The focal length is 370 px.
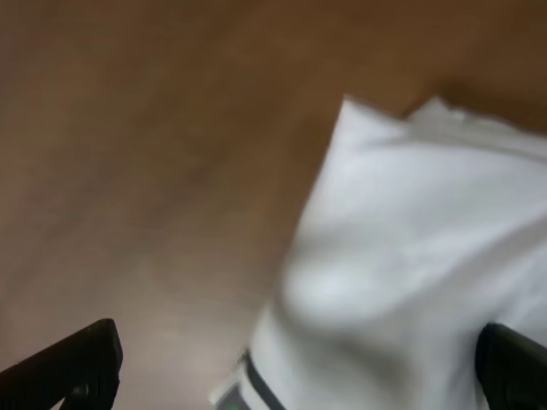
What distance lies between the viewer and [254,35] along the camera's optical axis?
0.548 feet

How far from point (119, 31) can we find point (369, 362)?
212 millimetres

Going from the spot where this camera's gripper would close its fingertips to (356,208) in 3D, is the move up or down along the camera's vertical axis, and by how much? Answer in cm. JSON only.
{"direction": "up", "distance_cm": 3.3}

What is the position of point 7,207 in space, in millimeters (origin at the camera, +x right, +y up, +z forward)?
(-175, -2, 259)

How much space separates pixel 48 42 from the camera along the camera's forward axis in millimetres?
246

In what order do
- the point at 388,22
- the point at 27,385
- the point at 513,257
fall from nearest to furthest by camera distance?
the point at 27,385, the point at 513,257, the point at 388,22

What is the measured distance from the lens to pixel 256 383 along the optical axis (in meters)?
0.156

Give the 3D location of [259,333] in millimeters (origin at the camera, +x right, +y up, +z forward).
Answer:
(-6, -54, 158)

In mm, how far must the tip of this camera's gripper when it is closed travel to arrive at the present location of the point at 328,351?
51

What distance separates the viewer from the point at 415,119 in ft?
0.424

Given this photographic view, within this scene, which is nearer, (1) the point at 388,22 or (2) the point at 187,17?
(1) the point at 388,22

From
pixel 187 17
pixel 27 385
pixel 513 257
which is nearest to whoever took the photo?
pixel 27 385

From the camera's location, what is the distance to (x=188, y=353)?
17.7 centimetres

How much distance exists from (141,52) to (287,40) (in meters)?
0.089

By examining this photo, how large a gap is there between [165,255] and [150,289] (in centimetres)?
2.0

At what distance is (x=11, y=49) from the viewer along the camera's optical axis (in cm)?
26.6

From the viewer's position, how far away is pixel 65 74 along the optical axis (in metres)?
0.235

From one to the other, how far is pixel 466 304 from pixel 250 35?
5.59 inches

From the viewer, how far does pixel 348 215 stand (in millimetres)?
138

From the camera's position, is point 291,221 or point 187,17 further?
point 187,17

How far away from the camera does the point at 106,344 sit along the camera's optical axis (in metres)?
0.091

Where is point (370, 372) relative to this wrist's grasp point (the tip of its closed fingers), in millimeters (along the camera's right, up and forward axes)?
(27, -27, 37)

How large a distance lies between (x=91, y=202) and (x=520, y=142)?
21.0cm

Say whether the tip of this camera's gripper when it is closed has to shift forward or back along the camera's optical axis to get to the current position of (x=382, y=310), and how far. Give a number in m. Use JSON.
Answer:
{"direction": "forward", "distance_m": 0.035}

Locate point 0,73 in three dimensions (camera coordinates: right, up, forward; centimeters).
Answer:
(-18.8, 9.1, 27.1)

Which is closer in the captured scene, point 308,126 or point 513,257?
point 513,257

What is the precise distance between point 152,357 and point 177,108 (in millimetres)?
124
